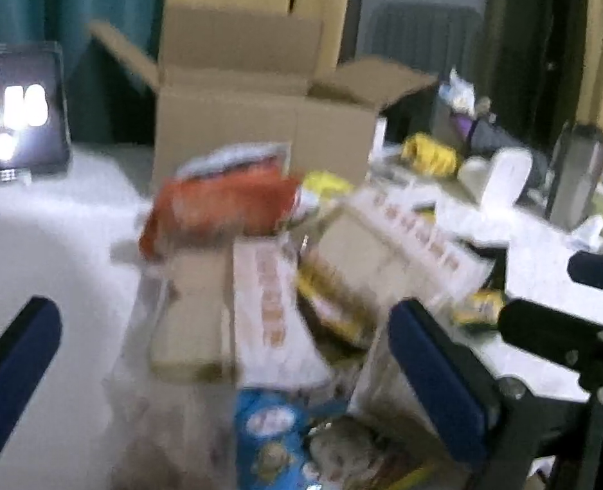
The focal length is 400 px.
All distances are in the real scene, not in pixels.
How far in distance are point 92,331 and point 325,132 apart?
33.0 centimetres

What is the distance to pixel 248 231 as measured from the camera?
0.291 meters

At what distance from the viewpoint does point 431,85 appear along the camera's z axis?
1.608 ft

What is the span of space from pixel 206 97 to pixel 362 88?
25.4 cm

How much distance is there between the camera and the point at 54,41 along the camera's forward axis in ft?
1.384

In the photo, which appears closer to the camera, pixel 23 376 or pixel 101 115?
pixel 23 376

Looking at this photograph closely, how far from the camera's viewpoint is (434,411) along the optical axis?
3.64 inches

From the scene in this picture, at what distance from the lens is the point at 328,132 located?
45.0 centimetres

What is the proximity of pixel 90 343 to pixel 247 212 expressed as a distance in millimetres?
143

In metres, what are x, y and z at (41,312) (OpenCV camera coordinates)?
(-0.069, 0.021, 0.089)

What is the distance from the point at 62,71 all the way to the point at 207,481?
0.506m

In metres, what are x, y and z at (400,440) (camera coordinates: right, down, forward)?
(0.054, 0.099, 0.179)

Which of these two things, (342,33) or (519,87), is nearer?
(342,33)

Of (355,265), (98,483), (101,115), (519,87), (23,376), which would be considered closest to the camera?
(23,376)

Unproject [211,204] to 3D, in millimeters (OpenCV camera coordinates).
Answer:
(-56, -26, 244)

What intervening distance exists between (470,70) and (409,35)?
0.333 metres

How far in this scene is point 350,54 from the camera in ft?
2.341

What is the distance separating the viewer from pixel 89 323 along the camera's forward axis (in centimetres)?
25.2

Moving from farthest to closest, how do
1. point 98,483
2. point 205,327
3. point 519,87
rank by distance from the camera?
point 519,87 > point 205,327 > point 98,483

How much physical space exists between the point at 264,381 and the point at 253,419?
0.025 m

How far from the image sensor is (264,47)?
589 millimetres

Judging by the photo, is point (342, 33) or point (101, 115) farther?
point (342, 33)

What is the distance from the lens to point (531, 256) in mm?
470
